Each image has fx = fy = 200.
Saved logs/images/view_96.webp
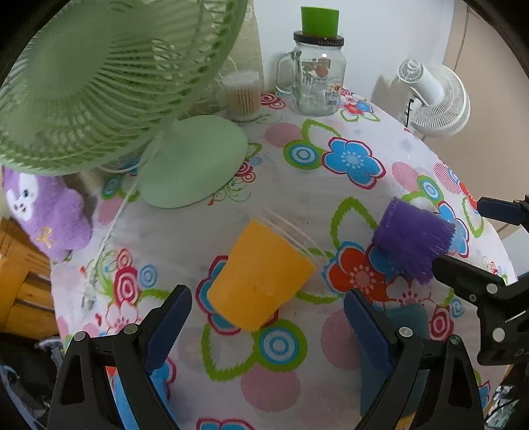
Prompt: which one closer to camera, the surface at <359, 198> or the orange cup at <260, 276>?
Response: the orange cup at <260, 276>

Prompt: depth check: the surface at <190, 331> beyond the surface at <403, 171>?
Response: no

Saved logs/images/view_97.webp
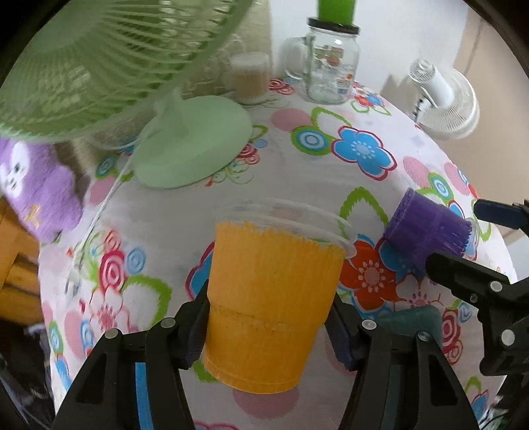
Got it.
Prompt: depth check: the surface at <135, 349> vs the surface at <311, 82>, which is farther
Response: the surface at <311, 82>

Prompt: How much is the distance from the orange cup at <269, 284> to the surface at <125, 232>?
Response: 20.3 cm

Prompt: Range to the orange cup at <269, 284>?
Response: 7.2 cm

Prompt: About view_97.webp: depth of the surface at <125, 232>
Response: 19.2 cm

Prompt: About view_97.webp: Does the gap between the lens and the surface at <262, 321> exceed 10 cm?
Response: no

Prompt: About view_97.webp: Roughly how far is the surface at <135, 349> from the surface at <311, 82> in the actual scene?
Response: 34.2 cm

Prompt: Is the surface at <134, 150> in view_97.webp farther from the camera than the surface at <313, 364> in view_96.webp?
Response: yes

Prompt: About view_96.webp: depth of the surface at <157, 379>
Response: 14.4 cm

